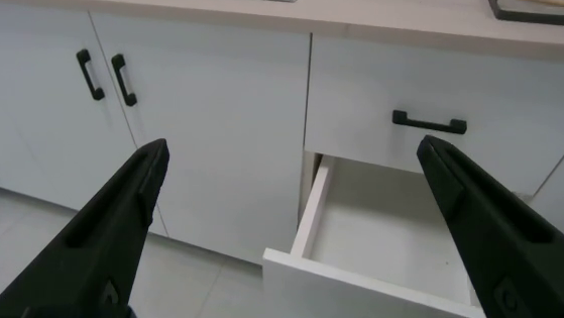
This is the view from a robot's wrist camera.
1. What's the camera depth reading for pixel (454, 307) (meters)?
0.39 m
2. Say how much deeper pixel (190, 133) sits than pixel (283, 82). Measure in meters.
0.12 m
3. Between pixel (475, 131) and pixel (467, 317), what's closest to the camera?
Pixel (467, 317)
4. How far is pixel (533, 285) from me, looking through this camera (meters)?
0.07 m
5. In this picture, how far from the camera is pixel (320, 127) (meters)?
0.55 m
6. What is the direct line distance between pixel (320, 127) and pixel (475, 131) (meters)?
0.23 m
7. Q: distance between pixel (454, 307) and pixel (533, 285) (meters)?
0.37 m
